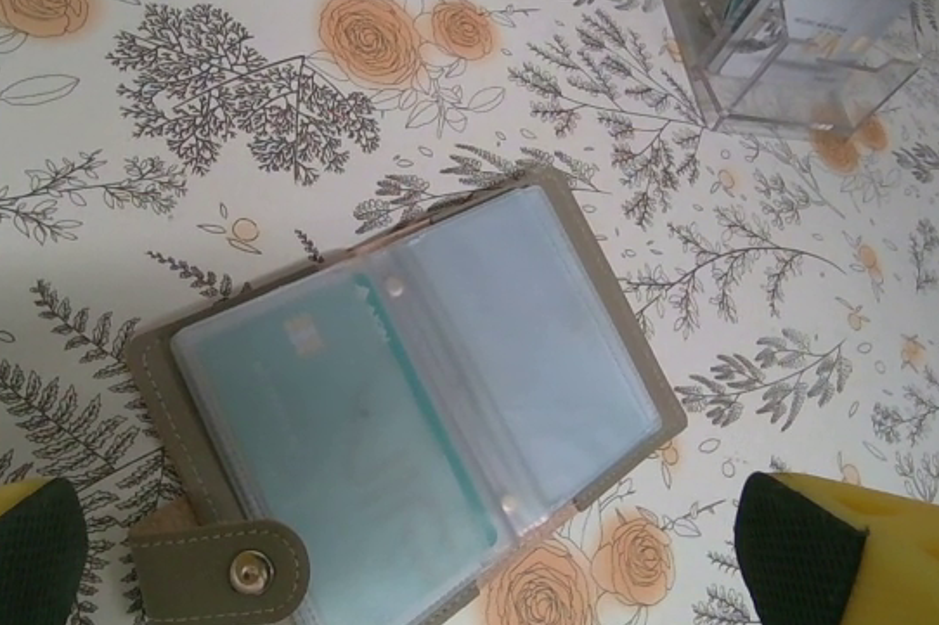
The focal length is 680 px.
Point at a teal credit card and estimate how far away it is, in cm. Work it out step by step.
Location: (310, 395)
Edges: (270, 292), (420, 614)
Span in pixels = sqrt((420 - 270)^2 + (614 - 292)^2) = 355 px
True span: about 9.1 cm
Distance from the camera = focal length * true span / span in pixels = 680 * 9.1 / 355 = 17.4 cm
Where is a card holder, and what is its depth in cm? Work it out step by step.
Location: (418, 395)
Edges: (314, 269), (455, 607)
Span in pixels = sqrt((455 - 314)^2 + (607 - 269)^2) = 366 px
True span: about 9.8 cm
Distance from the camera = focal length * true span / span in pixels = 680 * 9.8 / 366 = 18.2 cm
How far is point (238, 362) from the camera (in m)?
0.172
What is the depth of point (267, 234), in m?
0.200
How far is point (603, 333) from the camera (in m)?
0.230
